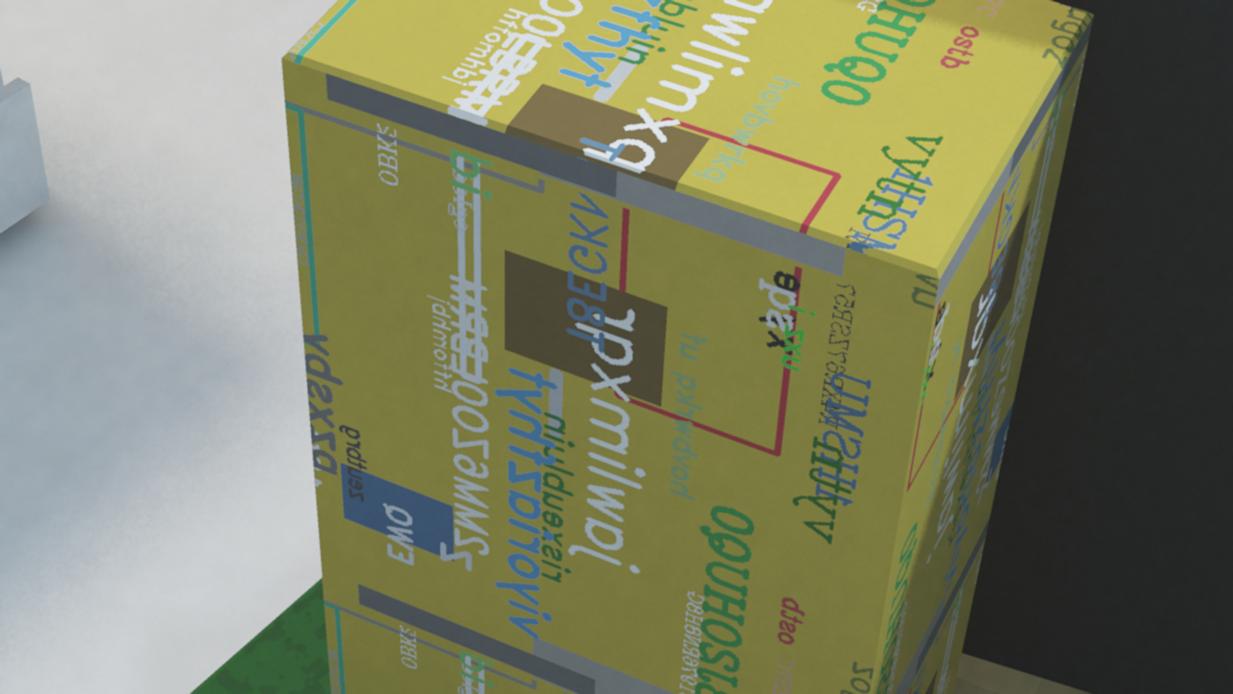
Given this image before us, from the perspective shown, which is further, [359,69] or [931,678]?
[931,678]

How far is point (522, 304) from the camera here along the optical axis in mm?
333

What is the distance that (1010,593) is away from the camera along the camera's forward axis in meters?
0.448

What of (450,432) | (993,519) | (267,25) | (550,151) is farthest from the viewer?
(267,25)

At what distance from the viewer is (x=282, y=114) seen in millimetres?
1825

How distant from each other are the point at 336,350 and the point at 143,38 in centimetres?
158.1

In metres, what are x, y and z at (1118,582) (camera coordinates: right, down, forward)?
(0.090, 0.042, 0.436)

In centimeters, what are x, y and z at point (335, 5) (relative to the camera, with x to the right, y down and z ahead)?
(-3.8, -4.6, 33.1)

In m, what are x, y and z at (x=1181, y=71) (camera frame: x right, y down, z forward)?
(0.084, -0.041, 0.361)

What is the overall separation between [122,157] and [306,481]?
0.357 metres

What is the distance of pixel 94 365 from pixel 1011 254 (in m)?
1.349

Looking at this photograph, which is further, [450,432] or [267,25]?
[267,25]

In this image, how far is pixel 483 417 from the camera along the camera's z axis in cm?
35.2

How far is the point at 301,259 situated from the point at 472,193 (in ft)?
0.120

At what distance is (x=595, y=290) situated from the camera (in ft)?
1.066

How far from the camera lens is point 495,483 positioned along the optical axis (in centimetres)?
36.1

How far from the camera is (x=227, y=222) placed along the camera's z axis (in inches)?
68.33

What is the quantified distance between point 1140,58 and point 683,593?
0.342 ft

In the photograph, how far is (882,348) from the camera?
0.308 m

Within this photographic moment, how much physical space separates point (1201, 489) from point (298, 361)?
126.2 centimetres

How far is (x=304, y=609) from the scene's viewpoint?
0.466 metres

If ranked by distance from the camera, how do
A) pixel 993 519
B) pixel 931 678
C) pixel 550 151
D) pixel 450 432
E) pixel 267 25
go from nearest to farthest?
pixel 550 151
pixel 450 432
pixel 931 678
pixel 993 519
pixel 267 25

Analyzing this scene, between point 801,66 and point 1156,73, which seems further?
point 1156,73
